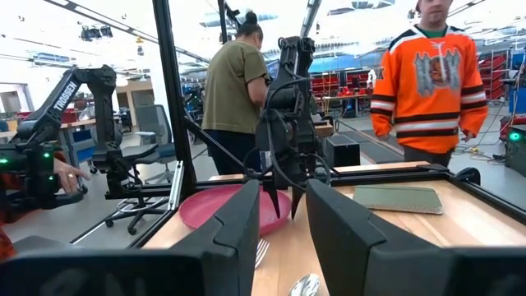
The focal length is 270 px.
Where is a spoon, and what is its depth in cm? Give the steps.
Pixel: (309, 284)
Edges: (293, 284), (319, 284)
Apparent size = 319 - 293 = 26 px
Actual size: about 3.4 cm
Depth = focal length * actual size / apparent size = 270 * 3.4 / 26 = 35.3 cm
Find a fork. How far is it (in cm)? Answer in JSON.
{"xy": [264, 243], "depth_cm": 48.7}
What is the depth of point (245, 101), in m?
1.343
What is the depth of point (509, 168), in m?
3.131
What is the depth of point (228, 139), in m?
1.376
